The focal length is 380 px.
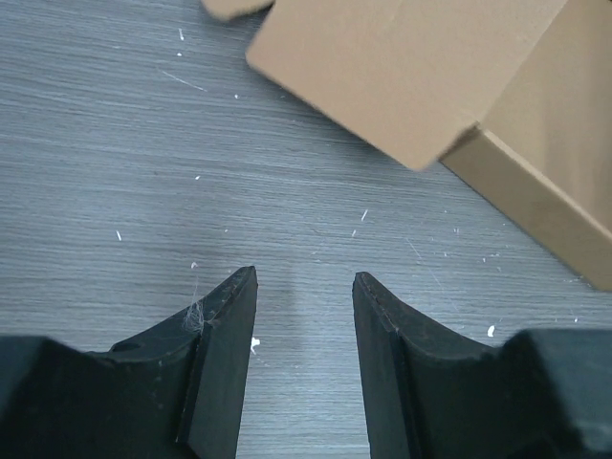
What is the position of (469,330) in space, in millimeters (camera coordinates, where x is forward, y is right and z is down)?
(294, 129, 78)

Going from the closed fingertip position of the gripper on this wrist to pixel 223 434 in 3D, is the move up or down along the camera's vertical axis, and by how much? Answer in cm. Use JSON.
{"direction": "down", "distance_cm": 3.5}

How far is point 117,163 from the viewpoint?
0.273 metres

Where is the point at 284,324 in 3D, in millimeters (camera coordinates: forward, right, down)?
(273, -16, 68)

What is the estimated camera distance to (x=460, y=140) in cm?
27.1

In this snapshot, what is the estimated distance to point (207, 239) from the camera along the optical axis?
0.274 metres

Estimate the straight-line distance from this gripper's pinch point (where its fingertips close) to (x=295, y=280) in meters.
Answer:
0.132

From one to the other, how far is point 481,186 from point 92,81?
313 millimetres

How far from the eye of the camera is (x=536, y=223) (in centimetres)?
29.3

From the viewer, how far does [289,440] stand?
26.2cm

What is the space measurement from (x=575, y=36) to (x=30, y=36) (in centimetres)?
47.3

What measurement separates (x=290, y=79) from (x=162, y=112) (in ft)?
0.333

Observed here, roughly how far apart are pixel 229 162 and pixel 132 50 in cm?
11.7

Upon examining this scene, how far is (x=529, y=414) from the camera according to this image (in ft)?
0.124

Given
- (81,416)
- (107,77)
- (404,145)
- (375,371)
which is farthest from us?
(107,77)

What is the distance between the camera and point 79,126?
0.273 meters

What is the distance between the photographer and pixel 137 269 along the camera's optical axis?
264mm

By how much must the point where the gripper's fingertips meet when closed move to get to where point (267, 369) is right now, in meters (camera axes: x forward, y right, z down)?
(0.117, -0.026, 0.082)

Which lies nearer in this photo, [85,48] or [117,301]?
[117,301]

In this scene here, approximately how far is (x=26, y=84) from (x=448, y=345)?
33.3cm

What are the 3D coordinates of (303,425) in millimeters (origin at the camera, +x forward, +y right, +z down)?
(265, -2, 138)

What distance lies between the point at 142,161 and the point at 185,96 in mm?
61

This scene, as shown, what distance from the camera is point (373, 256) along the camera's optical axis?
0.291m

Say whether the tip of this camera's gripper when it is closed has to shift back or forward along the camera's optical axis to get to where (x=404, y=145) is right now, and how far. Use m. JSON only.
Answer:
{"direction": "forward", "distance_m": 0.102}

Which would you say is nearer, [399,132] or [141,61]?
[399,132]

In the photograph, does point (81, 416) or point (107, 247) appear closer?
point (81, 416)

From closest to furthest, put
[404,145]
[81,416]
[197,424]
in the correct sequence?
1. [81,416]
2. [197,424]
3. [404,145]
